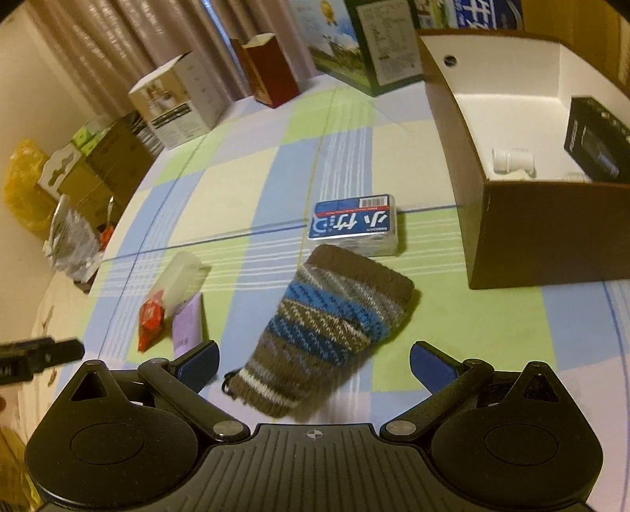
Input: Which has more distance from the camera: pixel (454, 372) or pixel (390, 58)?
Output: pixel (390, 58)
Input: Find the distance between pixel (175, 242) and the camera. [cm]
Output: 38.5
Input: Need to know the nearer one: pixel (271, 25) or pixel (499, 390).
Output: pixel (499, 390)
